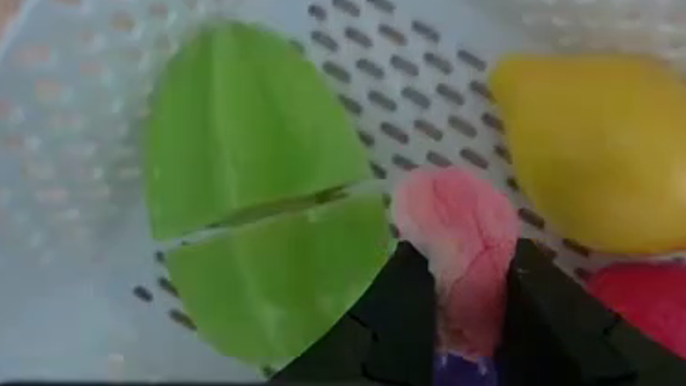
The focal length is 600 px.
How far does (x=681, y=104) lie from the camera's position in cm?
11.4

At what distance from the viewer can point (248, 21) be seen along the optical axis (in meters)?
0.15

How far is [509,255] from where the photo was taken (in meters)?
0.09

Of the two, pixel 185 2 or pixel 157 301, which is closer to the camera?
pixel 185 2

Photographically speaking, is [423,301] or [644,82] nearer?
[423,301]

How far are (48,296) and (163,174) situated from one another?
0.04 metres

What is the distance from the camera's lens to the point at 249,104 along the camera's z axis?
127 mm

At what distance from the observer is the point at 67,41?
0.10 metres

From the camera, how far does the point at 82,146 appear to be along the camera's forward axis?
125 millimetres

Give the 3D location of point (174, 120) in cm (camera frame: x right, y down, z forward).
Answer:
(-3.5, -1.5, 13.1)

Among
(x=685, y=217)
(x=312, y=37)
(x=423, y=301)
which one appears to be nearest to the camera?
(x=423, y=301)

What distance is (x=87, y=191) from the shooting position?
0.14m

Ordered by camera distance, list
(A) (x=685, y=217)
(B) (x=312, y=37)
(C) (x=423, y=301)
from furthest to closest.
1. (B) (x=312, y=37)
2. (A) (x=685, y=217)
3. (C) (x=423, y=301)

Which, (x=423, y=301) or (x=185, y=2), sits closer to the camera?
(x=423, y=301)

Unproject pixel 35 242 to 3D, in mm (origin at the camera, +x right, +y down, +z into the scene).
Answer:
(-63, 10, 131)

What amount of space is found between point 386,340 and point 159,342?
111 mm

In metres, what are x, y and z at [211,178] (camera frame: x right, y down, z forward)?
(-0.026, -0.003, 0.125)

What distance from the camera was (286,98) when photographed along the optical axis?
0.13m

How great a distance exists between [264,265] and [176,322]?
0.173ft

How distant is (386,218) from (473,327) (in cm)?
3.9

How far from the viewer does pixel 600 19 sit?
121mm

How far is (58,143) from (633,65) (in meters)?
0.12
